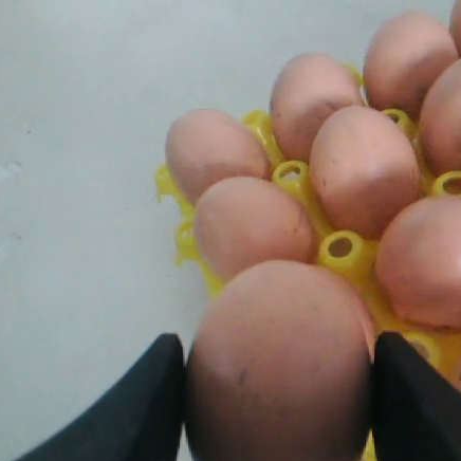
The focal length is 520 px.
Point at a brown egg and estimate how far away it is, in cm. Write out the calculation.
Location: (444, 263)
Edge pixels: (438, 325), (451, 196)
Size in pixels = √((451 - 438)² + (325 - 196)²) = 130 px
Actual size ≈ 4.0 cm
Distance = focal length × actual size / size in pixels = 520 × 4.0 / 130 = 16.0 cm
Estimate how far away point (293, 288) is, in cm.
10.9
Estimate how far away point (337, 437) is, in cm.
10.0
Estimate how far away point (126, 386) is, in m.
0.091
